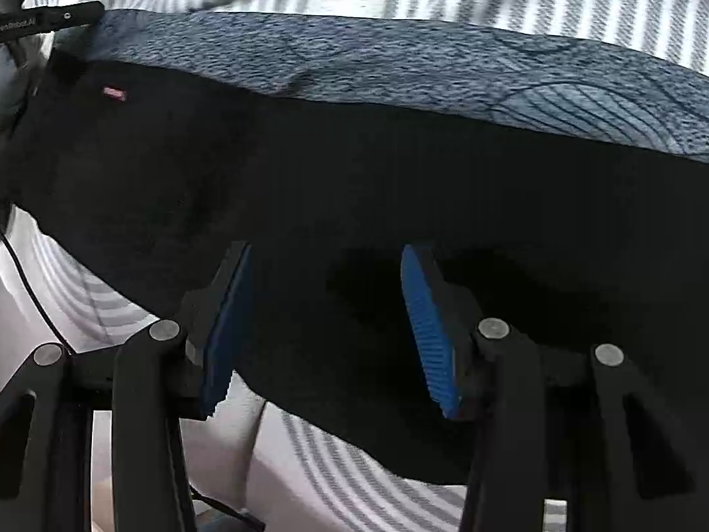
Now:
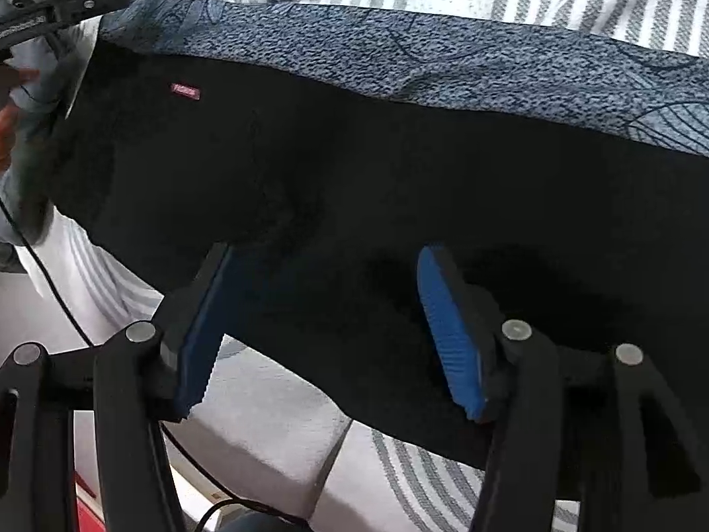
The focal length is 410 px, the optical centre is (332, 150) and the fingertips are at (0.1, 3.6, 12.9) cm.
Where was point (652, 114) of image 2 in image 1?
[515, 96]
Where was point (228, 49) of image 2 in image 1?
[146, 55]
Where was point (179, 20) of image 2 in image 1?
[115, 30]
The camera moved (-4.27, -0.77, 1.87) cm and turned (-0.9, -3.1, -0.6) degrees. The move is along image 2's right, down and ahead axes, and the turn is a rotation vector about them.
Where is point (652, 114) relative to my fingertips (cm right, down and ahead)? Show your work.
Same point in image 1: (515, 96)
Lens distortion: too large to triangulate
Estimated depth ≈ 12.8 cm
Right of the camera ≈ 13.0 cm
Down from the camera ≈ -1.5 cm
From the fingertips = (right, down, depth) - fingertips = (13.0, -1.5, 12.8) - (0.1, 3.6, 12.9) = (12.9, -5.1, -0.1) cm
If I closed now, would that point be between the fingertips? no
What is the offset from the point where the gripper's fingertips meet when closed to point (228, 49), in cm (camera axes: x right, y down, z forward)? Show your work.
Same point in image 1: (146, 55)
Lens distortion: too large to triangulate
Estimated depth ≈ 22.9 cm
Right of the camera ≈ -6.1 cm
Down from the camera ≈ -5.9 cm
From the fingertips = (right, down, depth) - fingertips = (-6.1, -5.9, 22.9) - (0.1, 3.6, 12.9) = (-6.2, -9.5, 10.0) cm
If I closed now, would that point be between the fingertips? no
